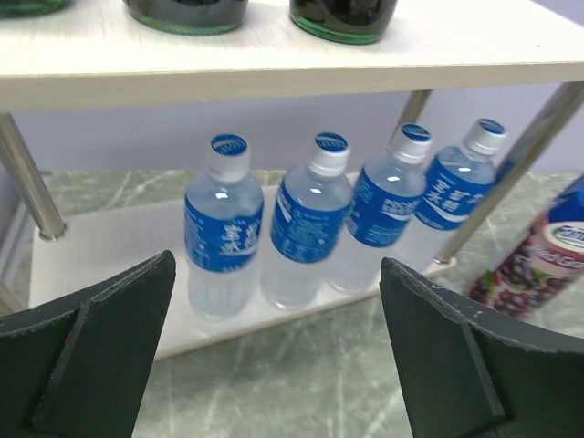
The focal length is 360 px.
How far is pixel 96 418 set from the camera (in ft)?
0.304

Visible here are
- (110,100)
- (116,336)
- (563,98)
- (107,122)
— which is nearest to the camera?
(116,336)

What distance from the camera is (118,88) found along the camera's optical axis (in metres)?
0.145

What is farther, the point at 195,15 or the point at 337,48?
the point at 337,48

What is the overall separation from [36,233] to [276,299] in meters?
0.287

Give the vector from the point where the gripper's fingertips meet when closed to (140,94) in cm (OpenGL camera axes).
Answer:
(-5.8, 7.1, -0.1)

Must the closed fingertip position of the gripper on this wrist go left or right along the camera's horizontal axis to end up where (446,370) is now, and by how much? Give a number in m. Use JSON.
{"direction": "right", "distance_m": 0.043}

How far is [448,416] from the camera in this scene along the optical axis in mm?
84

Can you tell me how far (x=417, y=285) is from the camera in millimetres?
109

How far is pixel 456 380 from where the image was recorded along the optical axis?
80mm

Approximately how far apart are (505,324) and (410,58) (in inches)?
6.49

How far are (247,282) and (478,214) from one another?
0.900ft

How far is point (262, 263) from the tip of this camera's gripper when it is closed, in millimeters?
226

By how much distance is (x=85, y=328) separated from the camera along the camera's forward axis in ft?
0.285

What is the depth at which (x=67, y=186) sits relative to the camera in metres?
0.546

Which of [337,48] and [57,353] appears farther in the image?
[337,48]

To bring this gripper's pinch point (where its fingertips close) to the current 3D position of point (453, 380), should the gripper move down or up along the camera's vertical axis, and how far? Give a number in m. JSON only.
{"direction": "down", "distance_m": 0.019}

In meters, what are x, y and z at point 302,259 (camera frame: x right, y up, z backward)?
(0.011, -0.034, -0.322)

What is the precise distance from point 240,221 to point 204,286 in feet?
0.310

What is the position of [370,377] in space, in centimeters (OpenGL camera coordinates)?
(9.5, -18.8, -42.8)

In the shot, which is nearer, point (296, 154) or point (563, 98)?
point (563, 98)

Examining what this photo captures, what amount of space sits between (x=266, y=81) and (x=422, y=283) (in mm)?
116

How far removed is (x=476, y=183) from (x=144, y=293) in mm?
320

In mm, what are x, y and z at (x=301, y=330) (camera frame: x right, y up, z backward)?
(14, -139, -454)

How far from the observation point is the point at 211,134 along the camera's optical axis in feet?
1.891

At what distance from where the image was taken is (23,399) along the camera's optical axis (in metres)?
0.068

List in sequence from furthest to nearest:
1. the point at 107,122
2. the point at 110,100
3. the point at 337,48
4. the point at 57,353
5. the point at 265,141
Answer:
the point at 265,141 > the point at 107,122 > the point at 337,48 > the point at 110,100 > the point at 57,353
